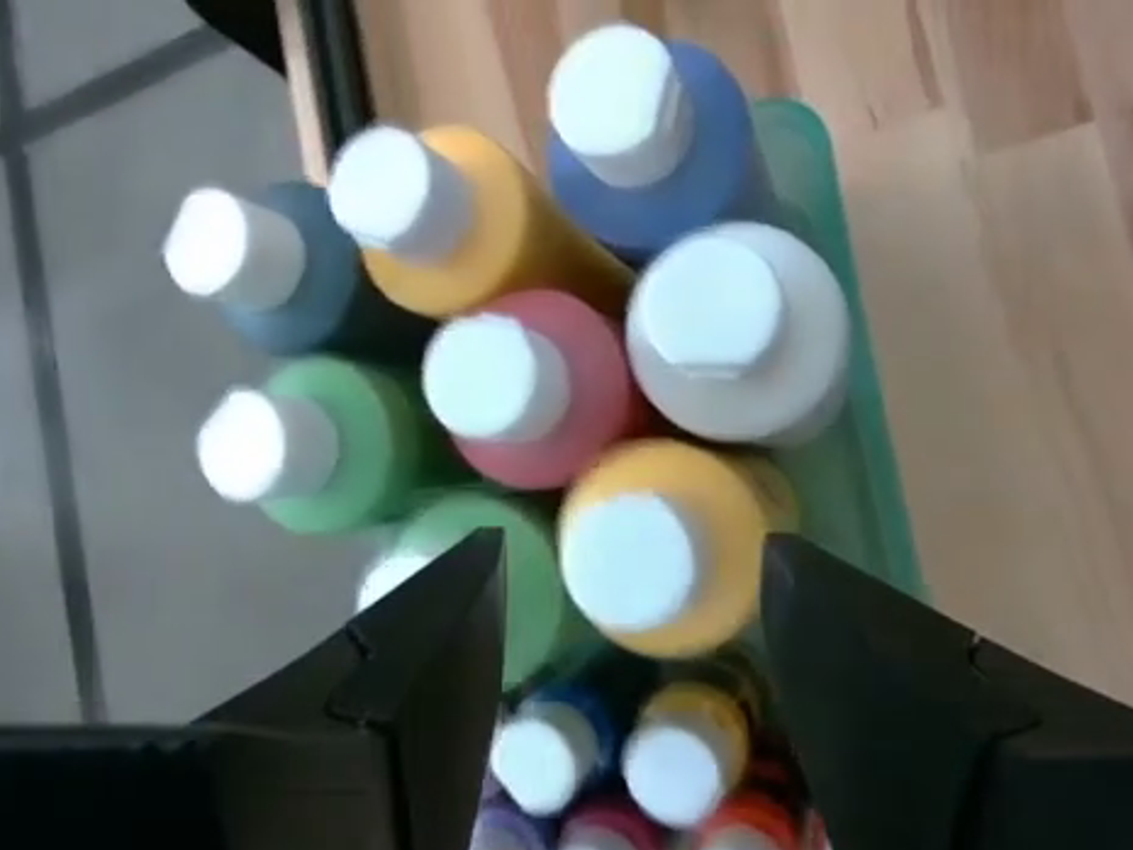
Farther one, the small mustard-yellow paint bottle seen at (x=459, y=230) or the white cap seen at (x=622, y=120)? the small mustard-yellow paint bottle
